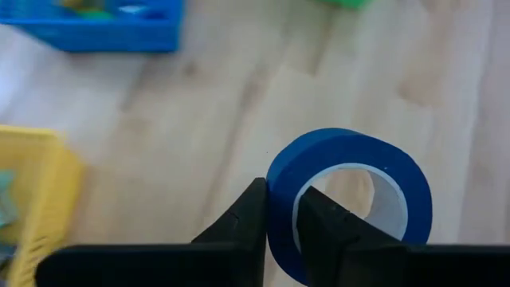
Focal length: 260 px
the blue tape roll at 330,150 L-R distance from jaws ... Right: 1.7 cm
